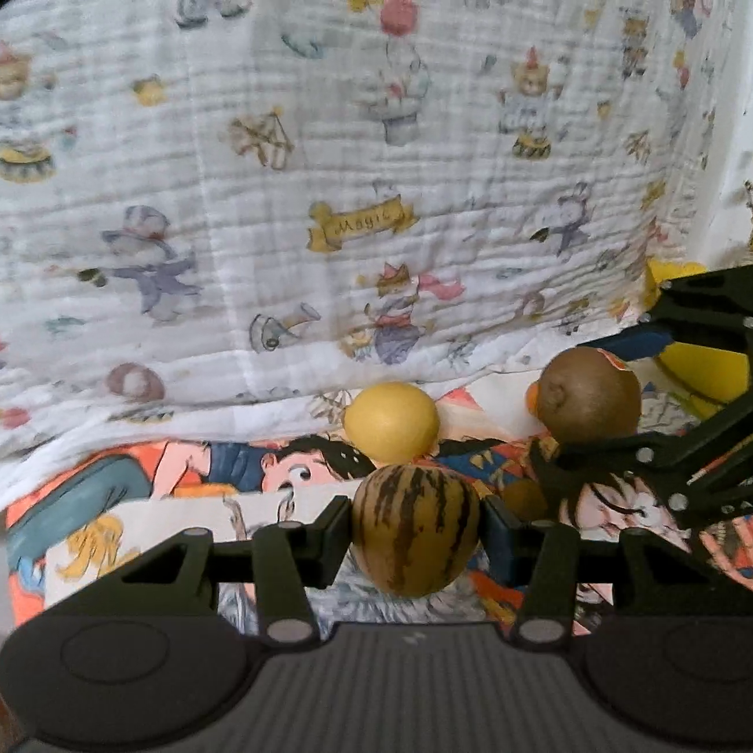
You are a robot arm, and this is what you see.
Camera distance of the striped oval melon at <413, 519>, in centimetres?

13.0

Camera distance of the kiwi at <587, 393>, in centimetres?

18.5

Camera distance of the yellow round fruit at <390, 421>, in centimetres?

27.2

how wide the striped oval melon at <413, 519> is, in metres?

0.041

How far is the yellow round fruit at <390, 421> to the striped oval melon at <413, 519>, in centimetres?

14.5

